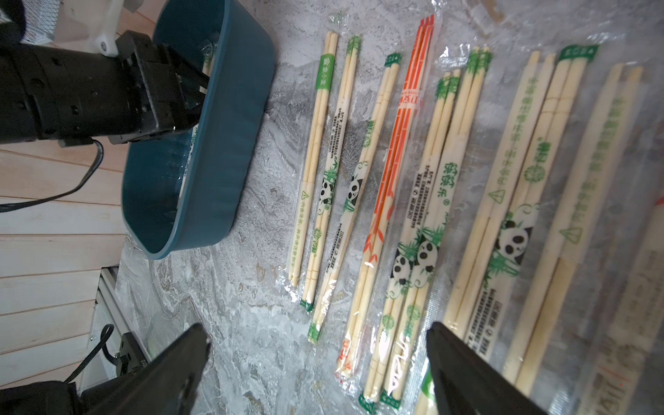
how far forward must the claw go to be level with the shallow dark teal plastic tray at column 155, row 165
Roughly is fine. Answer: Still 23 cm.
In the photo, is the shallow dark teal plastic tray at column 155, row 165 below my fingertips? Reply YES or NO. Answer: NO.
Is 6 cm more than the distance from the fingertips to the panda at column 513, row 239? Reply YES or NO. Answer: NO
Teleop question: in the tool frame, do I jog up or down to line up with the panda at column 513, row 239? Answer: Go up.
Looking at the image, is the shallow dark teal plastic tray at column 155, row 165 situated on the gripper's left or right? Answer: Going by the photo, left.
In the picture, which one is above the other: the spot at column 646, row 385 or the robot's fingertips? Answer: In the picture, the robot's fingertips are above the spot at column 646, row 385.
